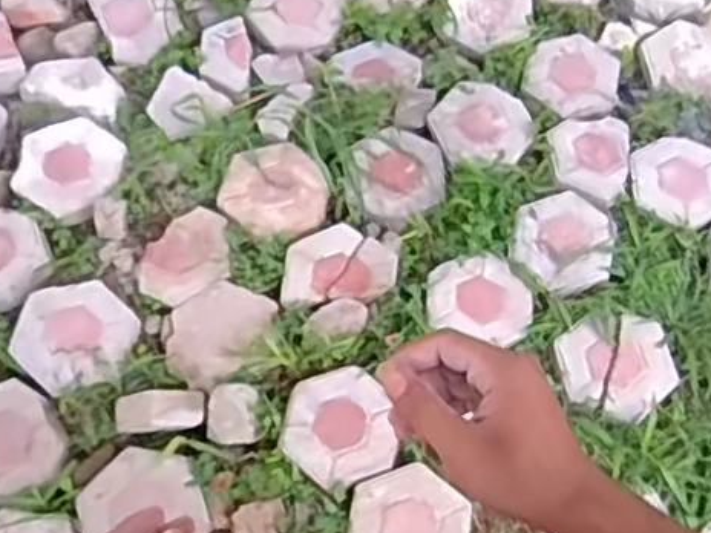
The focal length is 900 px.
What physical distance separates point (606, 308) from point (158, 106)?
3.141 ft

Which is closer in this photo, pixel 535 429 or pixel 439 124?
pixel 535 429

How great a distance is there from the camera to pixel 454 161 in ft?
5.783

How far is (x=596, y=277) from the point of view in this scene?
1.664m

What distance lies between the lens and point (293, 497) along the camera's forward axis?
1513 mm

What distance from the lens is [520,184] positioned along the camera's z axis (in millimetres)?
1754

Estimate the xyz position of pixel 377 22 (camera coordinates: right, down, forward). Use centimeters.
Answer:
(4.8, -51.7, 191.3)

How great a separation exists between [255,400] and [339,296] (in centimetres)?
24.4

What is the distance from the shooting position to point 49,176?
1787 mm

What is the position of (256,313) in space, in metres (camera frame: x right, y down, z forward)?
(-0.179, 0.086, 1.665)

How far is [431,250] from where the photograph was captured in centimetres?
172.0

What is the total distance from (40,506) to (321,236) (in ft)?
2.174

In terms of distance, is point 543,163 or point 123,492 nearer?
point 123,492

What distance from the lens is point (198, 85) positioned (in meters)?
1.851

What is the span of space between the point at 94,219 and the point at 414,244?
60.4 cm

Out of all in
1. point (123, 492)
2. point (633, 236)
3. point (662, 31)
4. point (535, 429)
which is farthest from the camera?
point (662, 31)

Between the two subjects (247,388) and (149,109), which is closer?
(247,388)

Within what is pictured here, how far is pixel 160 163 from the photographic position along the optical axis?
180.2 cm

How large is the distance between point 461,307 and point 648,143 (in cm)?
52.9

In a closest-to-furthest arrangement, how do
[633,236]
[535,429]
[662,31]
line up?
[535,429]
[633,236]
[662,31]

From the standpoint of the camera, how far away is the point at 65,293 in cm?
167.8

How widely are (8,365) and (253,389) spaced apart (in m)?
0.431

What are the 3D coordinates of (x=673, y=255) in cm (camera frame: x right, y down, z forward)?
(60.8, -2.3, 167.2)
